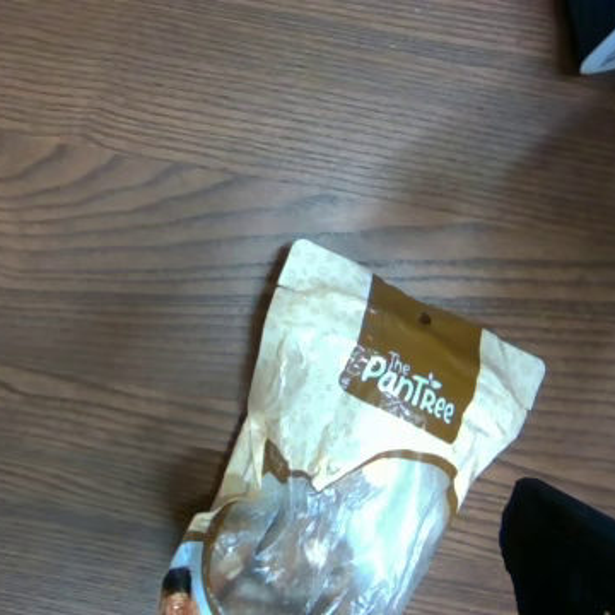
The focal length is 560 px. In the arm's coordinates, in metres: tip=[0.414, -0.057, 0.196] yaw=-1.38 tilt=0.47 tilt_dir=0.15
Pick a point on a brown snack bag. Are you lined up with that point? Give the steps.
Brown snack bag: pixel (392, 390)
Where the gripper would land: (216, 378)
Gap right in the picture: about 0.082 m
Gap up in the picture: about -0.002 m
Picture right, in the arm's axes = (cos(yaw), sin(yaw)) = (cos(-1.38), sin(-1.38)) = (0.190, -0.982)
Picture up, in the arm's axes = (-sin(yaw), cos(yaw)) = (0.982, 0.190)
Move = gap right * picture right + gap up * picture up = 0.082 * (0.190, -0.982) + (-0.002) * (0.982, 0.190) = (0.014, -0.081) m
Goal = tip + move = (0.414, -0.057) + (0.014, -0.081) = (0.428, -0.138) m
Distance to move = sqrt(0.014^2 + (-0.081)^2) = 0.082 m
Lined up (within 0.02 m)? 0.082 >= 0.02, so no
